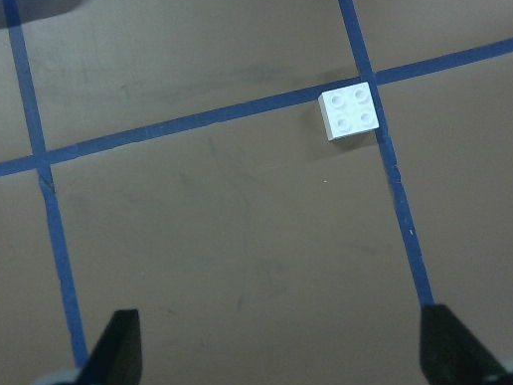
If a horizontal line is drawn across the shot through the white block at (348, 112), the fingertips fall below it.
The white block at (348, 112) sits 178 millimetres from the gripper's fingertips.
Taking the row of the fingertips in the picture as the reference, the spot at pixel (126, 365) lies below it.
